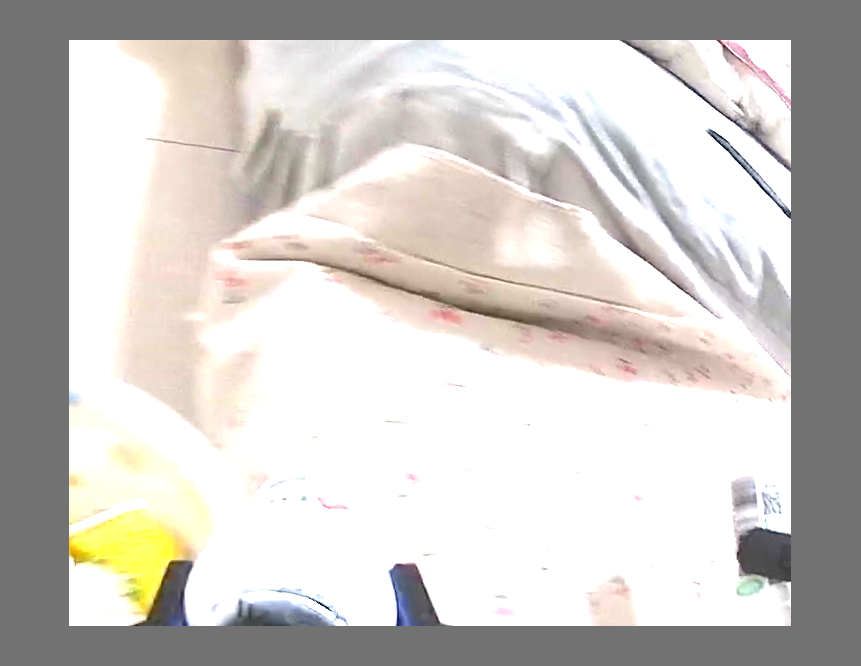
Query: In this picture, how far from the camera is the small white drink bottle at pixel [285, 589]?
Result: about 88 mm
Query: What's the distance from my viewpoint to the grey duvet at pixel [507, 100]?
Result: about 285 mm
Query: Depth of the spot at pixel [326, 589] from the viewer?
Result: about 91 mm
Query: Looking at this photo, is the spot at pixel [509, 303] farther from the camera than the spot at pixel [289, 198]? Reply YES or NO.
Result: NO
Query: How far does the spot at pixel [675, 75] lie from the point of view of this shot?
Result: about 1090 mm
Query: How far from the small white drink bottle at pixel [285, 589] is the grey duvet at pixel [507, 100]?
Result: about 263 mm
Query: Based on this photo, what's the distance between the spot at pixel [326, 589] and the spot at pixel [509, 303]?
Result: about 258 mm
